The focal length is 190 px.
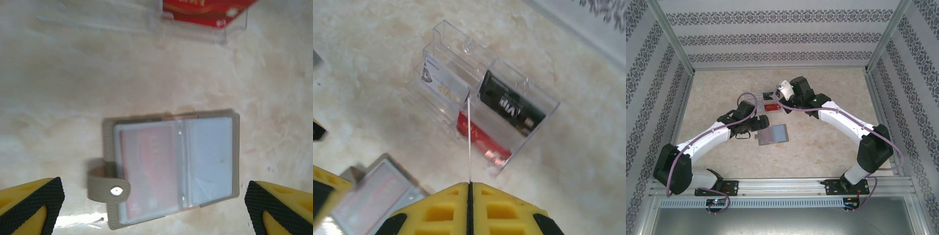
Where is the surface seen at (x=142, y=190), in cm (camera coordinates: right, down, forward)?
(-1.0, 6.9, 18.6)

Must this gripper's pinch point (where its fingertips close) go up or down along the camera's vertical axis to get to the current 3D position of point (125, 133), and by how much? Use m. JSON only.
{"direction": "up", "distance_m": 0.021}

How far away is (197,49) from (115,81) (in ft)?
0.33

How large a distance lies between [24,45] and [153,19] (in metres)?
0.12

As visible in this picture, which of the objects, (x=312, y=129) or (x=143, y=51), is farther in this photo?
(x=312, y=129)

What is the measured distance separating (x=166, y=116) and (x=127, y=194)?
0.09 metres

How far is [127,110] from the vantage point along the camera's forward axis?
0.19 m

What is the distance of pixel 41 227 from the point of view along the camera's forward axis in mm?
78

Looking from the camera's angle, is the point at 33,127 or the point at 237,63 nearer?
the point at 33,127

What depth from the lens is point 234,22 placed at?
234 millimetres

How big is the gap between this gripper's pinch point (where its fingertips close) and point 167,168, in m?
0.10

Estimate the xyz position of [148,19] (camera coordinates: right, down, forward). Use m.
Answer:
(-0.005, -0.100, 0.193)

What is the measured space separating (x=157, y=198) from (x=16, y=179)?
0.12 metres

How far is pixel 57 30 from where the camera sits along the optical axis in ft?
0.53

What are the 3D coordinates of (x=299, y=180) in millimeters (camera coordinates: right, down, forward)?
(222, 93, 288)

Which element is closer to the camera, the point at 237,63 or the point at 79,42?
the point at 79,42

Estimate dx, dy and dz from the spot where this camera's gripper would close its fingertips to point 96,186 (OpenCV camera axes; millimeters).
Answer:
(-48, 21, 65)

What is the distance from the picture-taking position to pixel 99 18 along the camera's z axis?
0.17 metres

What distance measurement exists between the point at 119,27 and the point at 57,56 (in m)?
0.06

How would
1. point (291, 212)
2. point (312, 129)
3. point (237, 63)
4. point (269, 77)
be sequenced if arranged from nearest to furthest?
point (291, 212) → point (237, 63) → point (269, 77) → point (312, 129)

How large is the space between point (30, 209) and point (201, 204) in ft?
0.62

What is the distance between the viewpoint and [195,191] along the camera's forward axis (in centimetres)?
21.1

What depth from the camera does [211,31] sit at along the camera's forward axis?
22.1 cm

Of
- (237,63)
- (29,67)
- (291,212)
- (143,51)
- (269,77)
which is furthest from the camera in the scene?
(269,77)

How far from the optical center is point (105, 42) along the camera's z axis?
178 millimetres

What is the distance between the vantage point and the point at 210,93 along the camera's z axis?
223 mm

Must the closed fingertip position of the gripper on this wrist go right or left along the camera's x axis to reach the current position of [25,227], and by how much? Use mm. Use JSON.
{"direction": "left", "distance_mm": 47}
